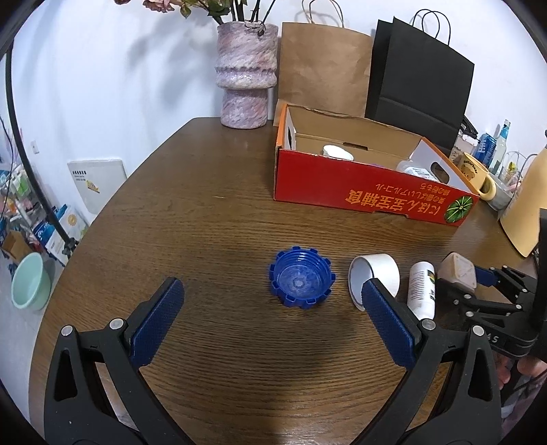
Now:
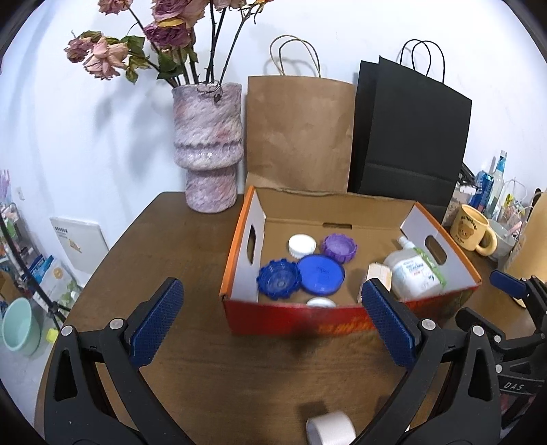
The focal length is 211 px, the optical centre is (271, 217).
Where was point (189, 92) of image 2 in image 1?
[237, 27]
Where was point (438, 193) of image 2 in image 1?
[442, 136]
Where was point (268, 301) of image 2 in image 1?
hidden
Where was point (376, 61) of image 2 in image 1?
[391, 21]
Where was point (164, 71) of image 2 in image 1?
[213, 10]
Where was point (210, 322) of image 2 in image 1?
[254, 194]
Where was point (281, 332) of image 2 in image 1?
[318, 196]
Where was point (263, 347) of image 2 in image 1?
[302, 212]
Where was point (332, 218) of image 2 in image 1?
[351, 139]
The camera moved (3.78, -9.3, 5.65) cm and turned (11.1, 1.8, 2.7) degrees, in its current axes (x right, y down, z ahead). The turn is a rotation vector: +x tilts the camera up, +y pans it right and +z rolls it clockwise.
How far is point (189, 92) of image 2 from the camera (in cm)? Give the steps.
Same point in image 1: (237, 27)
Lens distortion: too large to triangulate
Depth ≈ 26.1 cm
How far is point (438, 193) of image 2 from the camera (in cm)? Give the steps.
Same point in image 1: (442, 136)
Lens distortion: too large to triangulate
Depth ≈ 34.7 cm
